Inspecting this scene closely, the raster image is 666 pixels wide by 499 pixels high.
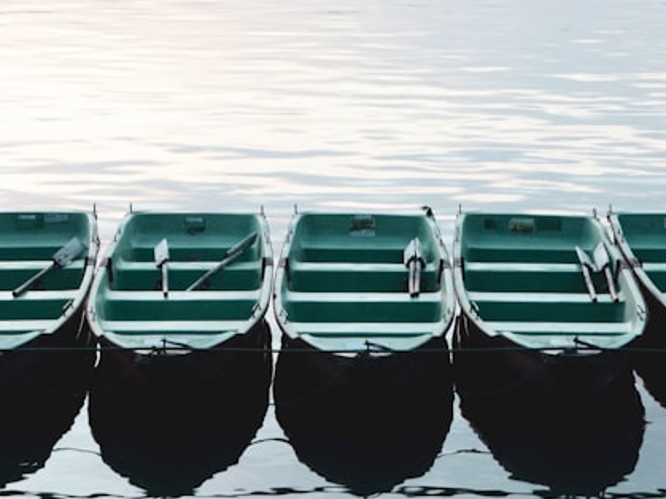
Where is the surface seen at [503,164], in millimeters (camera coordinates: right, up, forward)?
(4875, 2441, 40033)

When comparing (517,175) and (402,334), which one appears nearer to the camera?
(402,334)

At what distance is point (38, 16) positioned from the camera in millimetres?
62354

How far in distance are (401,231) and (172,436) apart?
7.42 metres

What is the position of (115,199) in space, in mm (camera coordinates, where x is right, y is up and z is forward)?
(-5822, 1343, 36386)

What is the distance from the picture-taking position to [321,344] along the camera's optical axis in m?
22.6

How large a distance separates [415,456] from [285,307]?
12.1 ft

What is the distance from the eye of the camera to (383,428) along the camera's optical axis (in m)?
23.5

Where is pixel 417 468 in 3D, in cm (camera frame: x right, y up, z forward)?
(140, -365, 2295)

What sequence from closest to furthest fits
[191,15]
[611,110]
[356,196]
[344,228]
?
[344,228]
[356,196]
[611,110]
[191,15]

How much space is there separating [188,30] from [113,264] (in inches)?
1396

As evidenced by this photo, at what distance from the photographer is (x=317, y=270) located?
26314 millimetres

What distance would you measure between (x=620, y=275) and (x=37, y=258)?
11308mm

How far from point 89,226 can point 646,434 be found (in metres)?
11.5

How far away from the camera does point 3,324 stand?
23.2 meters

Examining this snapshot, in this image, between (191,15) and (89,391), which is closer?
(89,391)

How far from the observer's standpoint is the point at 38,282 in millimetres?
25606

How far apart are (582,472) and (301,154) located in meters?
19.9

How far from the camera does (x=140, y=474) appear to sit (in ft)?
73.7

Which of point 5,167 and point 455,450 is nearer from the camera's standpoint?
point 455,450

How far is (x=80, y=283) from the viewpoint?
25.9 metres

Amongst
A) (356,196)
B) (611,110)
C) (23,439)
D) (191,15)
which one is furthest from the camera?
(191,15)

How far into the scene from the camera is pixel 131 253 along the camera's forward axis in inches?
1063
